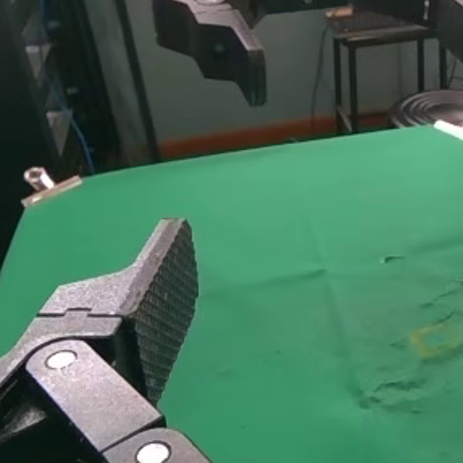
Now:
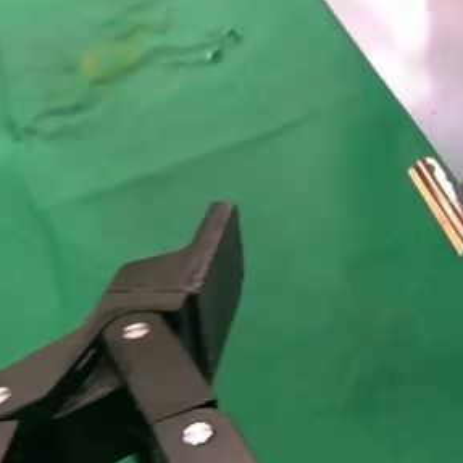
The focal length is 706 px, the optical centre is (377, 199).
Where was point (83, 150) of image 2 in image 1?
[424, 428]
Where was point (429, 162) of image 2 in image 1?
out of view
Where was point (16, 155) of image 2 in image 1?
[366, 423]
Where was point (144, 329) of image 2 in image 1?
on the gripper
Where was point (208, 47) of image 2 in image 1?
out of view
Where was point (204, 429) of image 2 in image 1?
on the gripper
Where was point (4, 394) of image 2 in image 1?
on the gripper
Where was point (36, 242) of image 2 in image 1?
out of view
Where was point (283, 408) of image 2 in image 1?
out of view
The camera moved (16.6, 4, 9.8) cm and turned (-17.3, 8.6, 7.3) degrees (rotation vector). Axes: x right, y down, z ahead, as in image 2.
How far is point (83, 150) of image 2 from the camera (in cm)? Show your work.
In image 1: (424, 428)
Lens distortion: small
Without the rotation = (424, 428) rotated by (17.3, -8.6, -7.3) degrees = (332, 207)
Parallax in x = 332 - 83 = 249 px
Pixels from centre = 332 - 377 = -45 px
Depth = (focal length * move right - pixels from centre * move ahead) / parallax = (706 * 16.6 - (-45) * 9.8) / 249 = (11719.6 - (-441)) / 249 = 12160.6 / 249 = 48.8 cm
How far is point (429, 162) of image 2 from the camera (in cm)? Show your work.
In image 1: out of view, so can't triangulate
Estimated depth ≈ 46.0 cm
